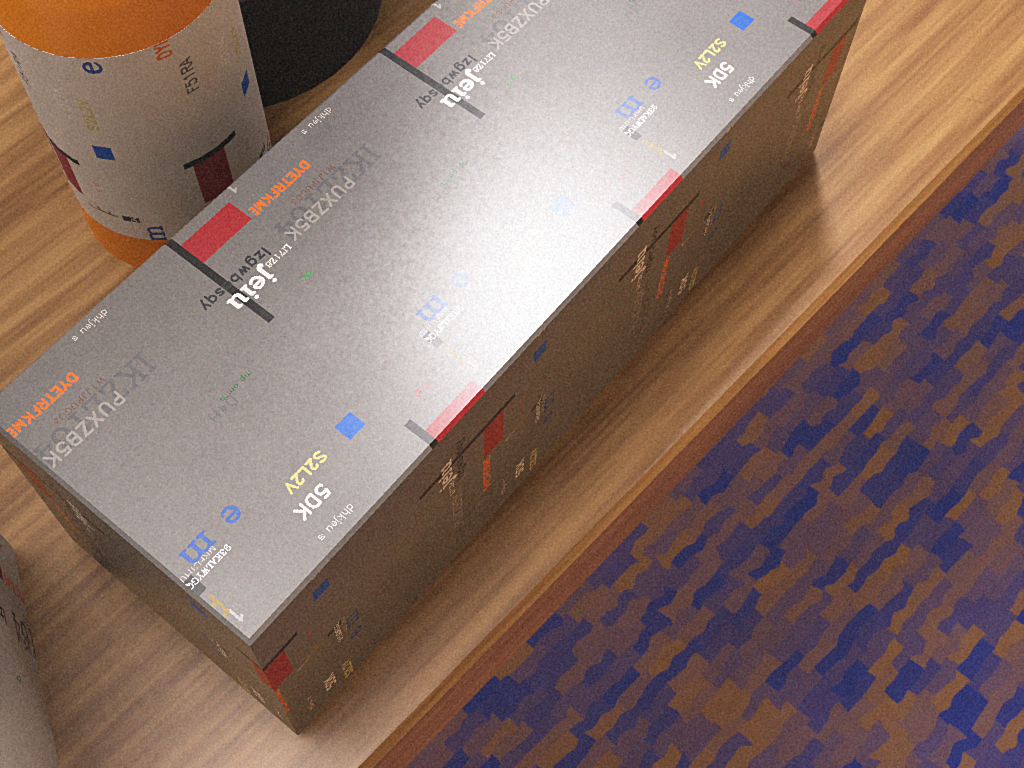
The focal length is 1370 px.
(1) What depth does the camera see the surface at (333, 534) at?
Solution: 10 in
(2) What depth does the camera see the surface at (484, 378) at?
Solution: 10 in
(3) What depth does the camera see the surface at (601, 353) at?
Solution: 12 in
